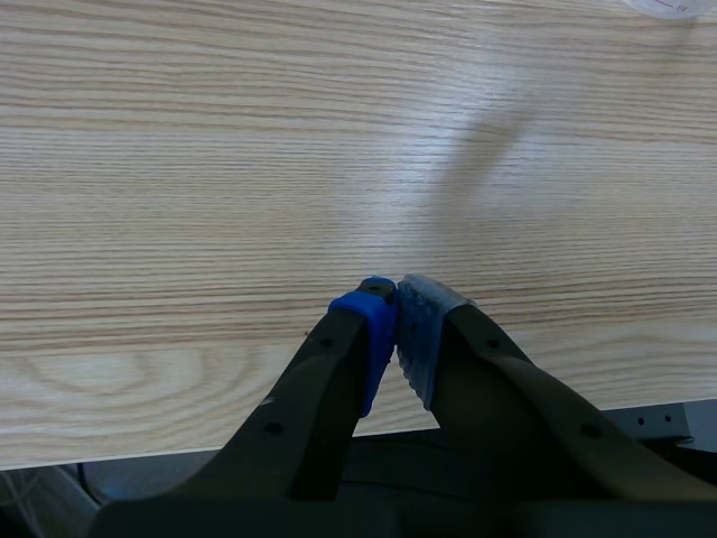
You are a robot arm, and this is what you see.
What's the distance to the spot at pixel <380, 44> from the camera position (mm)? 200mm
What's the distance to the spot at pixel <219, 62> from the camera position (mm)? 184mm
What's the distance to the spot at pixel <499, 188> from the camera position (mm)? 194mm
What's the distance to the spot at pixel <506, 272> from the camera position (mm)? 186mm
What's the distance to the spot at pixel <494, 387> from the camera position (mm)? 83mm
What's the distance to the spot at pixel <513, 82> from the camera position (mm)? 209mm
